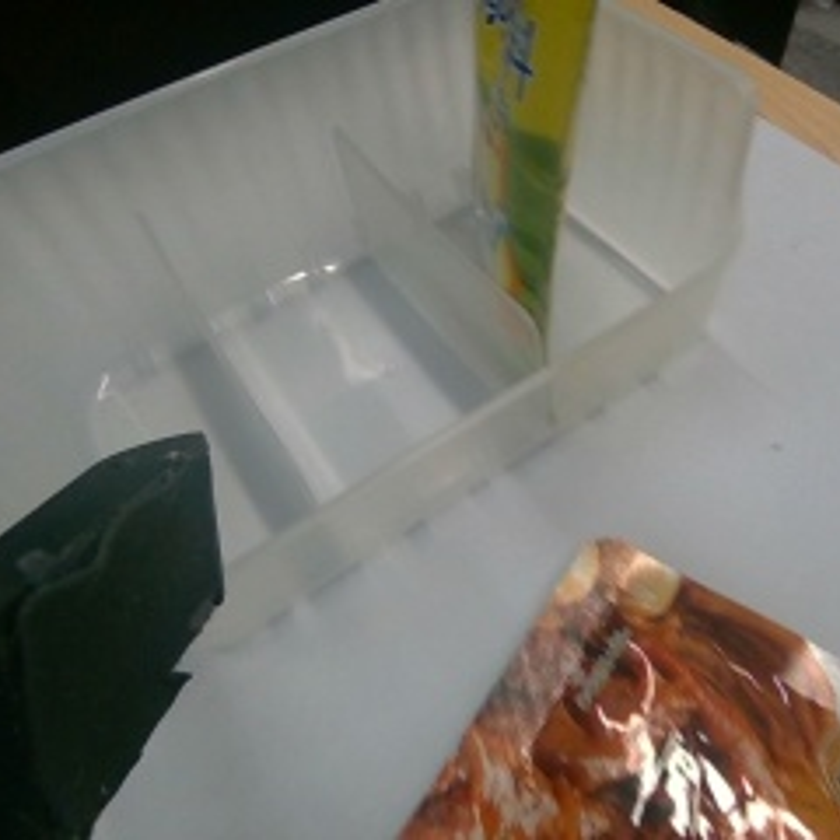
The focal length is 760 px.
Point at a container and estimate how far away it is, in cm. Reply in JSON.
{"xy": [190, 271], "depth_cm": 28.5}
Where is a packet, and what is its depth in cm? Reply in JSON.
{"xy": [677, 726], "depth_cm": 19.7}
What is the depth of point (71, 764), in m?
0.063
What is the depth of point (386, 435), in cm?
27.1
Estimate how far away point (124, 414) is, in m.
0.285
